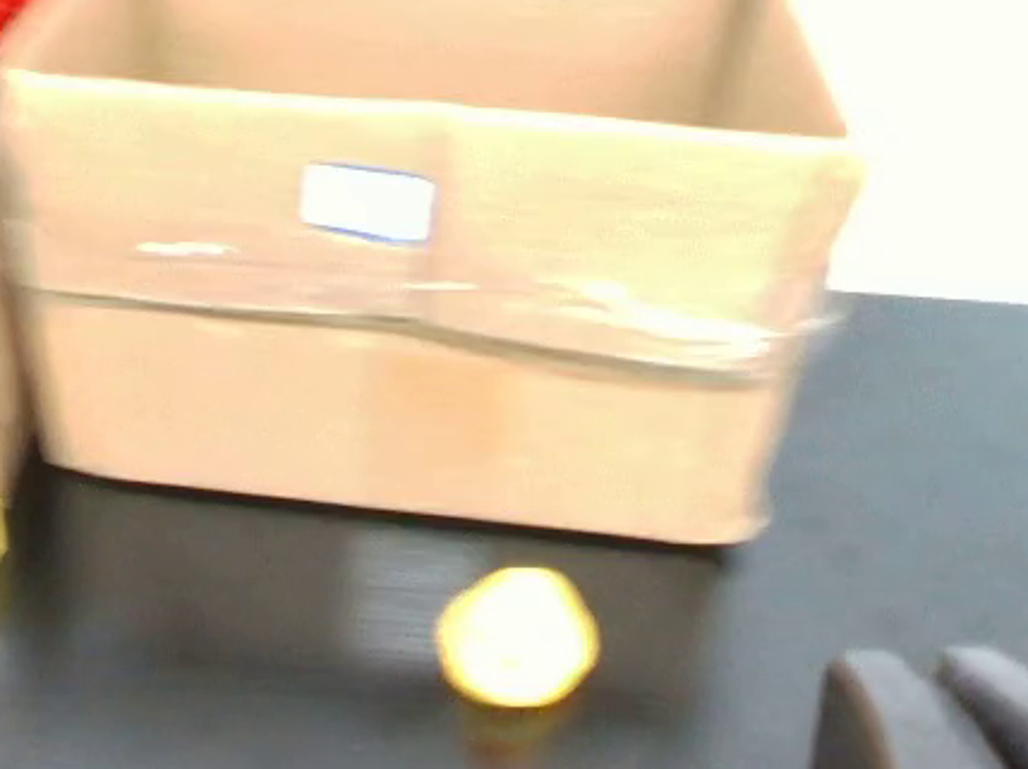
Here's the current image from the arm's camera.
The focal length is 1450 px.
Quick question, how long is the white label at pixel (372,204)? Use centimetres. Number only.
4
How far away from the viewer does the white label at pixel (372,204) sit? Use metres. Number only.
0.47
